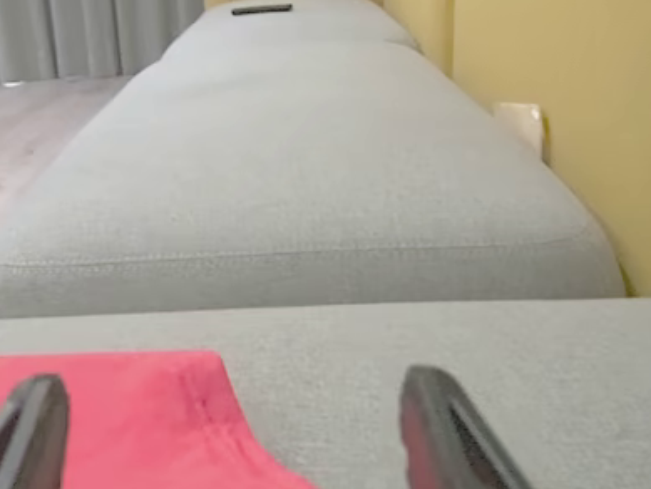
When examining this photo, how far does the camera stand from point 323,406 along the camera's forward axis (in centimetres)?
33.9

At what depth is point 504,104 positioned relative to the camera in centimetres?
112.9

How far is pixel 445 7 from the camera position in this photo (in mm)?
1676

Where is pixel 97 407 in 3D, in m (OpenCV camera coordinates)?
(-0.083, 0.060, 0.291)

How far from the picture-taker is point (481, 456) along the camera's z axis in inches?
3.65

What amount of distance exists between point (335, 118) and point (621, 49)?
0.30 metres

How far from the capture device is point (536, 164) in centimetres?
83.9

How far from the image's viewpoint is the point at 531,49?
3.518 ft

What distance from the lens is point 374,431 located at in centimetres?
32.2

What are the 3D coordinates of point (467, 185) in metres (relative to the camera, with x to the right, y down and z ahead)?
(0.120, -0.050, 0.738)

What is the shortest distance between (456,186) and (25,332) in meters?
0.41

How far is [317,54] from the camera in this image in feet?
4.55

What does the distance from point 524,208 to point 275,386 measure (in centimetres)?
41.1

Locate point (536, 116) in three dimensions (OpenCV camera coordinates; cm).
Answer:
(23.4, -14.2, 98.4)

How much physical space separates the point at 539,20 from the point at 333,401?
2.621 feet

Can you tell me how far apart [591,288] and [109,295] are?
385 millimetres

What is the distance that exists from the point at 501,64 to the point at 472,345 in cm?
88.2

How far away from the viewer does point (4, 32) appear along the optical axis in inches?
146.24
